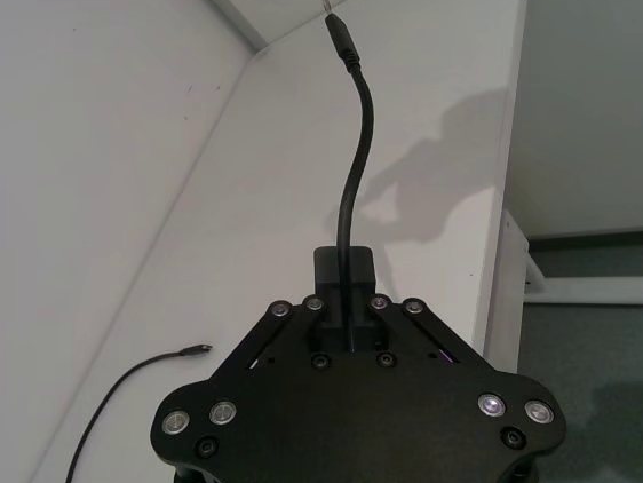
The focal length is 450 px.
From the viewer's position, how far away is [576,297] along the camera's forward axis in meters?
0.930

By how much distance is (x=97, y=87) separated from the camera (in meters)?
0.545

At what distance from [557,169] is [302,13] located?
1.751 feet

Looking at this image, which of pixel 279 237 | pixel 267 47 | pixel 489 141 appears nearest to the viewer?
pixel 489 141

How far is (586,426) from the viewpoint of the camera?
0.792m

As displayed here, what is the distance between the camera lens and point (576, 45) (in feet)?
2.052

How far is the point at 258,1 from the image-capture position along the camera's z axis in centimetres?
65.2

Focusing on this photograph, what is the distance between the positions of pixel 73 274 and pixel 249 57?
1.462 ft

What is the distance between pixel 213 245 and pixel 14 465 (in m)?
0.292

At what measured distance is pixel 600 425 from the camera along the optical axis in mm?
782

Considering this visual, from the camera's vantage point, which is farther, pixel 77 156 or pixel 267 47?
pixel 267 47

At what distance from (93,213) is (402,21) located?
1.358 ft

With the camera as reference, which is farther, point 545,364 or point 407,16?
point 545,364

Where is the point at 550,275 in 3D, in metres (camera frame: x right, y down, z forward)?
(0.520, 0.076, 1.009)

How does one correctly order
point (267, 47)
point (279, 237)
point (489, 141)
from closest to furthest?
point (489, 141)
point (279, 237)
point (267, 47)

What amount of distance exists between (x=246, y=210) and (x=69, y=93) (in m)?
0.252

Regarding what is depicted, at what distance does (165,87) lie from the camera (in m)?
0.623

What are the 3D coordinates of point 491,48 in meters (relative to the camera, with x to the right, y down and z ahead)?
(0.125, -0.142, 0.324)

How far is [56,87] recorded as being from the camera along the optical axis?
0.506 m

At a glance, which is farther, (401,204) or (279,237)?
(279,237)

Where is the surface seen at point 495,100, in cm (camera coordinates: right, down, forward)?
(11.5, -9.3, 29.2)

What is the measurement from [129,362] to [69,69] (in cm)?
34.1

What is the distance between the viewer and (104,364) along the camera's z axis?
1.597ft
